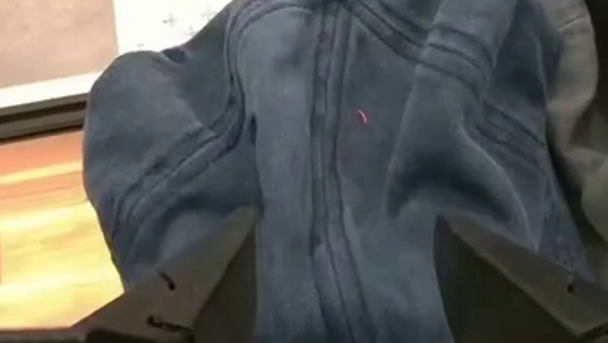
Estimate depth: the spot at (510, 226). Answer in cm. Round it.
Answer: about 23 centimeters
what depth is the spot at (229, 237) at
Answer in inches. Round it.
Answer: about 4 inches
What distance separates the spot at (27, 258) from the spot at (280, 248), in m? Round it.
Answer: about 0.23 meters
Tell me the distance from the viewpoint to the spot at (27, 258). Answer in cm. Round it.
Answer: about 37 centimeters
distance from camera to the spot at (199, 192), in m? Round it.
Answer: about 0.25 meters
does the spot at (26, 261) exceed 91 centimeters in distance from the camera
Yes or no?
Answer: no
